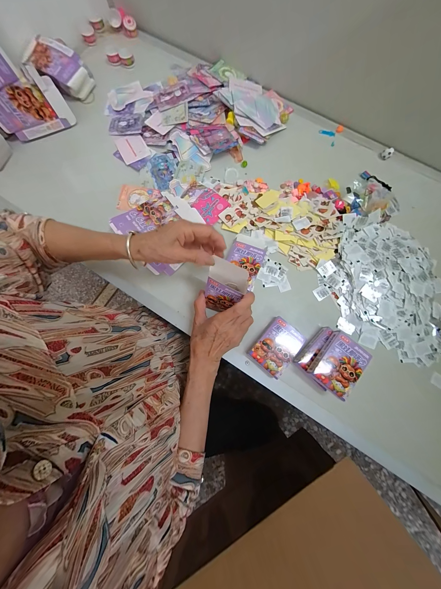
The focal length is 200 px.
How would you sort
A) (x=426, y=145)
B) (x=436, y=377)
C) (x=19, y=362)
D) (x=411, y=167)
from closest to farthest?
(x=19, y=362)
(x=436, y=377)
(x=411, y=167)
(x=426, y=145)

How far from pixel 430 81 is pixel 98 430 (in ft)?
2.962

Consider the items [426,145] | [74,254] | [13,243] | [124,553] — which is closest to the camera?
[124,553]

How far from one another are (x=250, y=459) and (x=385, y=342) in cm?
58.8

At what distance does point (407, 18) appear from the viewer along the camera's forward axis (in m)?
0.393

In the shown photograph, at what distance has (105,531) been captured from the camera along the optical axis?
17.4 centimetres

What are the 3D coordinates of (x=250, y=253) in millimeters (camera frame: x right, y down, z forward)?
(59, -81, 395)

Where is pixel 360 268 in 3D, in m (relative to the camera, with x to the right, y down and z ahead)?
(0.272, -0.051, 0.384)

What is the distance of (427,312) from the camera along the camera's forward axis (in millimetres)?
370

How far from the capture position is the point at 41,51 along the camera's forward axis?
1.554 ft

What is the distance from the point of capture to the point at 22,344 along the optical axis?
0.557ft

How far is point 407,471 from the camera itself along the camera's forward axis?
328 mm

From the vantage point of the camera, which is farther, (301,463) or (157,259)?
(301,463)

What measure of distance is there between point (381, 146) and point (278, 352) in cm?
55.6

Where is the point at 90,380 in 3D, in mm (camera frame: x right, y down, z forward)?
(-132, 87, 201)

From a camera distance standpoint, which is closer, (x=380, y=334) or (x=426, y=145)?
(x=380, y=334)

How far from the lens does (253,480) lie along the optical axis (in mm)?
595

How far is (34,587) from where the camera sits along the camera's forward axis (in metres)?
0.118

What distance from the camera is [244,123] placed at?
471 mm

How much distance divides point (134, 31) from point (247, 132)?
48.9cm

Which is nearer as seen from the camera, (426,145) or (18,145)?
(18,145)

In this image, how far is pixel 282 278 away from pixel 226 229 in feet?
0.518

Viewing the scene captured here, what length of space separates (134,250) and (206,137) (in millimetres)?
368
